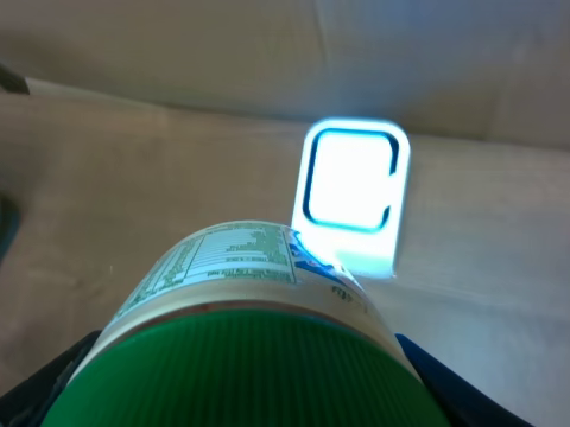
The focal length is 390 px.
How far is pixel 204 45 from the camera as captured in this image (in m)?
0.39

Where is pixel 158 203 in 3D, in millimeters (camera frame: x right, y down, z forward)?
(-155, -12, 458)

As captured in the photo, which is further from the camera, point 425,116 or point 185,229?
point 185,229

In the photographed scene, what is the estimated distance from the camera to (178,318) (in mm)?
69

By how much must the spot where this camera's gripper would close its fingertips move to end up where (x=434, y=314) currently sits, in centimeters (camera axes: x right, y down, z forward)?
(13.5, 5.2, 24.5)

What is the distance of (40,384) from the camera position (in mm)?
63

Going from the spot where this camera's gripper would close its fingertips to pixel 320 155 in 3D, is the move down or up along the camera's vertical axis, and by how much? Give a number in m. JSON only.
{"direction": "up", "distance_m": 0.083}

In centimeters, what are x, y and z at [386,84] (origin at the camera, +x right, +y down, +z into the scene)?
(9.4, -12.0, 36.7)

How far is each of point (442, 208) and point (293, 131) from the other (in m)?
0.18

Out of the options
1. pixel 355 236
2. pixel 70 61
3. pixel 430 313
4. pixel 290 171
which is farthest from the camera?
pixel 70 61

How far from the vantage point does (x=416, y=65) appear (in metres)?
0.34

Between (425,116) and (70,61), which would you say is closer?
(425,116)

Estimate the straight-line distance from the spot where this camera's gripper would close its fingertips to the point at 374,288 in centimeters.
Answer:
28.3

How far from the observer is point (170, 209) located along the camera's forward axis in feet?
1.48

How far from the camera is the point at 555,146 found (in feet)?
1.20

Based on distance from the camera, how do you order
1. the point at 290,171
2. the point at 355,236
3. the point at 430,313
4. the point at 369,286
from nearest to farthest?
the point at 355,236, the point at 430,313, the point at 369,286, the point at 290,171

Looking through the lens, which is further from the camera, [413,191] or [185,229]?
[185,229]

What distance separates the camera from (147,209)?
459mm

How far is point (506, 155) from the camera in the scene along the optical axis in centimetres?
37.4

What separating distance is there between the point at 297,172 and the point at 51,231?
13.26 inches

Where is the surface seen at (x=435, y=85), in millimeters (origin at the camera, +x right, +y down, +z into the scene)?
(131, -113, 350)

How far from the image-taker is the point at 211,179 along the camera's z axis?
45.0 cm

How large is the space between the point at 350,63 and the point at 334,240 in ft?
0.53

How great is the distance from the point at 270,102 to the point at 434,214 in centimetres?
22.1

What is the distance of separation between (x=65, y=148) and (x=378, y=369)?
23.28 inches

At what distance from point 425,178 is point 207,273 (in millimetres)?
343

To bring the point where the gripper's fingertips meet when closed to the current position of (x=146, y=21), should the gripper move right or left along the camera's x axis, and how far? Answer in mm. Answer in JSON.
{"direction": "left", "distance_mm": 135}
